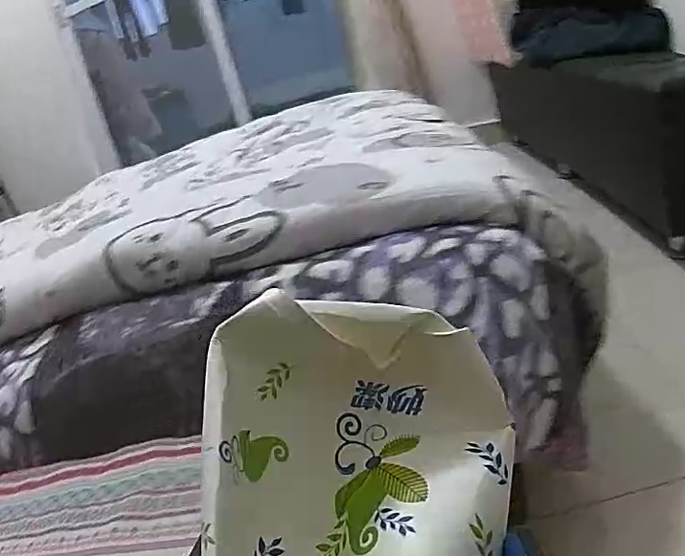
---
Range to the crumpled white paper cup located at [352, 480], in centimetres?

9.3 cm

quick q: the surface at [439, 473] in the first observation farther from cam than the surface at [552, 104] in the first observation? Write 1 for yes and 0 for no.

0

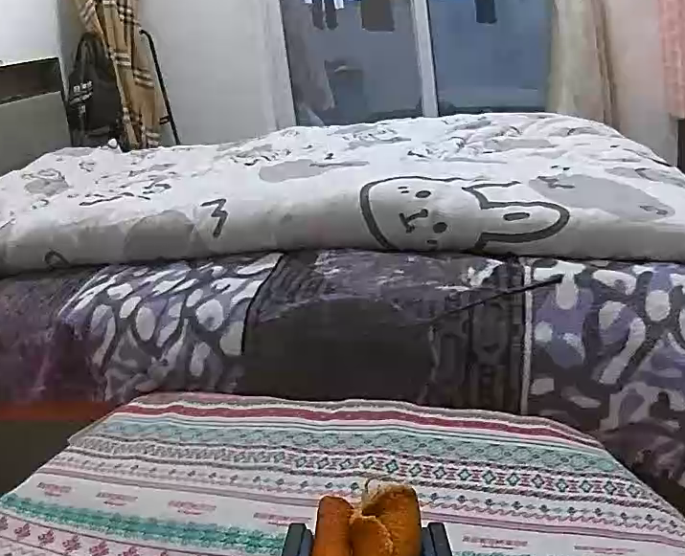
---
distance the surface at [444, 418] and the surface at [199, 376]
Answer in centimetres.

25.2 cm

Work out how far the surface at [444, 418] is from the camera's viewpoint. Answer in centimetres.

47.9 cm

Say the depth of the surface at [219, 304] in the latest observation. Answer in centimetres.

59.8 cm

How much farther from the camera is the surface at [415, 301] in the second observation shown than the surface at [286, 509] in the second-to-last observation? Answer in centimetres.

44.3 cm

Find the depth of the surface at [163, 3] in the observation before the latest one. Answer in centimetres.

237.5 cm

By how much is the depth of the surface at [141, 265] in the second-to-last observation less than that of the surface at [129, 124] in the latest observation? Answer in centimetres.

184.0 cm

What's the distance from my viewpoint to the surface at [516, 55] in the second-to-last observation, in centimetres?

169.2 cm

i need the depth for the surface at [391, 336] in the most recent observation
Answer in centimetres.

52.6 cm

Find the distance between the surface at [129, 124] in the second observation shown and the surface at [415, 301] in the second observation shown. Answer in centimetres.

229.8 cm

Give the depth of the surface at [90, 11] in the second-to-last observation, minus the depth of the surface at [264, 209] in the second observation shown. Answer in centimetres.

170.0 cm

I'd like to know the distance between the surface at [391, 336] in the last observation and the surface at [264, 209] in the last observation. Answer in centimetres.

23.7 cm

